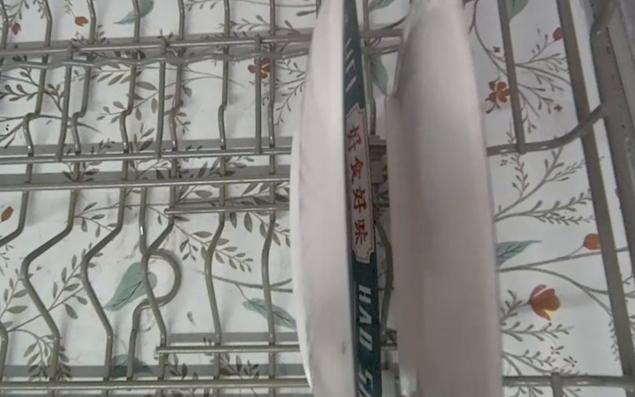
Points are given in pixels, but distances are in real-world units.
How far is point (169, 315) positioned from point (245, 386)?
0.178 feet

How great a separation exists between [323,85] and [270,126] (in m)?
0.183

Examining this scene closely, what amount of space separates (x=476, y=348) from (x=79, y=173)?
10.09 inches

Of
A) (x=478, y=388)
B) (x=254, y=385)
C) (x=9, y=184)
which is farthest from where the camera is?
(x=9, y=184)

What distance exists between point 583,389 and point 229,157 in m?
0.213

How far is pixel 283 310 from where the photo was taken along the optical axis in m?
0.272

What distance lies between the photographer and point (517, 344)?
270mm

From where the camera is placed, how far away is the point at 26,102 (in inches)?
12.02

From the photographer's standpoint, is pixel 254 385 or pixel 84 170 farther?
pixel 84 170

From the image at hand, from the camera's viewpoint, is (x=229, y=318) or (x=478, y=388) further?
(x=229, y=318)

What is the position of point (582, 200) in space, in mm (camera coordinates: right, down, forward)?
(144, 1, 289)

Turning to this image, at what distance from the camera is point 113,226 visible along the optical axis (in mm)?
285

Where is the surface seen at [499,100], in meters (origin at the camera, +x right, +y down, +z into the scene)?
(0.105, -0.054, 0.304)

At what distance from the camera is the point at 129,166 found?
0.962ft

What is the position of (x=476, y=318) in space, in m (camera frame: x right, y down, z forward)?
(0.032, 0.023, 0.106)

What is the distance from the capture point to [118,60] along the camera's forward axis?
30.2 centimetres

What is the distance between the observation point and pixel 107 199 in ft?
0.949

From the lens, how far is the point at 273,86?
30.3cm

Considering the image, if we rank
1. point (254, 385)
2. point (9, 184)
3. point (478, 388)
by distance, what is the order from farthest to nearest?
1. point (9, 184)
2. point (254, 385)
3. point (478, 388)

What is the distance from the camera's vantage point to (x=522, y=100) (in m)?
0.304

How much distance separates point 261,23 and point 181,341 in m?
0.183

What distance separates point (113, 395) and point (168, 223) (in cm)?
8.8
